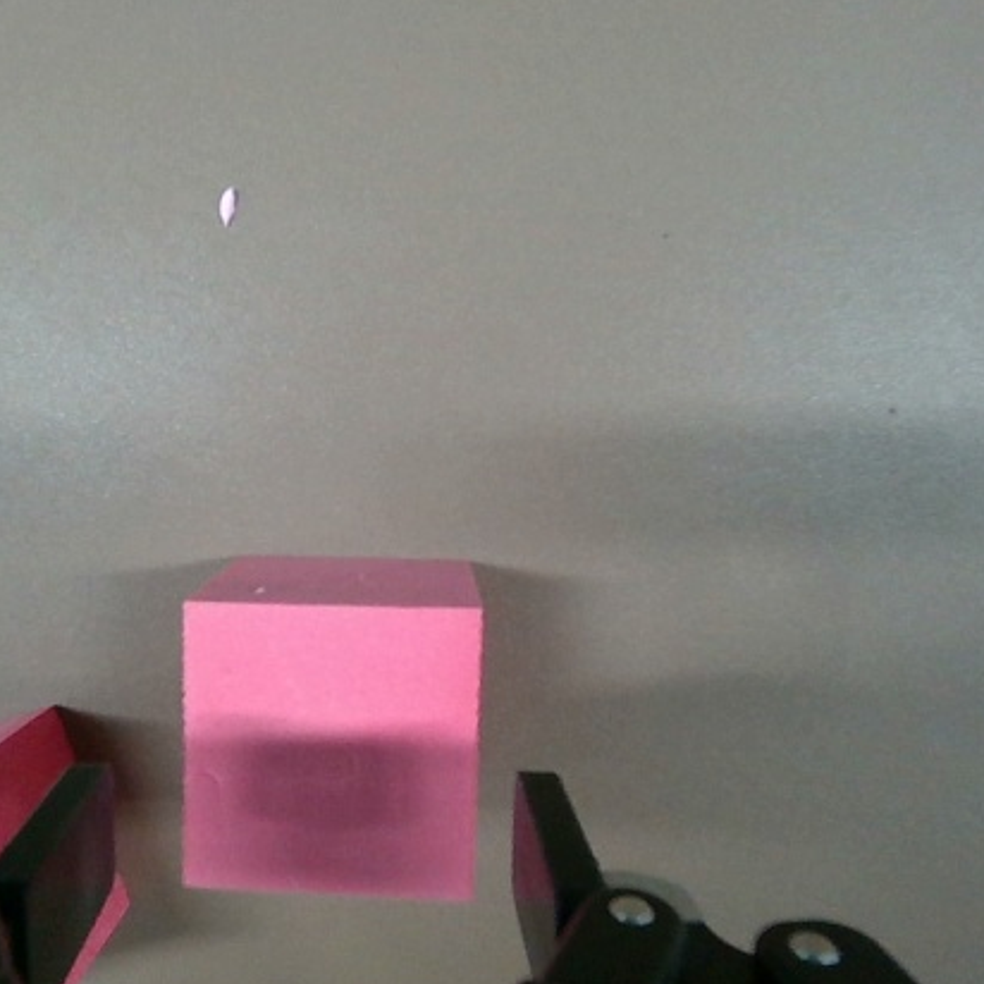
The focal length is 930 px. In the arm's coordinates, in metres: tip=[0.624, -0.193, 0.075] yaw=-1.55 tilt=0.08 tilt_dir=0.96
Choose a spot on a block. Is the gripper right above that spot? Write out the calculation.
Block: at (328, 667)
Going straight down, the gripper lands at: (326, 792)
Error right in the picture ≈ 0.001 m
Error up in the picture ≈ 0.026 m
Picture right, in the arm's axes = (cos(yaw), sin(yaw)) = (cos(-1.55), sin(-1.55)) = (0.021, -1.000)
Picture up, in the arm's axes = (-sin(yaw), cos(yaw)) = (1.000, 0.021)
Move = error right * picture right + error up * picture up = 0.001 * (0.021, -1.000) + 0.026 * (1.000, 0.021) = (0.026, 0.000) m
New position = tip + move = (0.624, -0.193) + (0.026, 0.000) = (0.650, -0.193) m
Distance to move = sqrt(0.026^2 + 0.000^2) = 0.026 m
Lined up (within 0.02 m)? 0.026 >= 0.02, so no
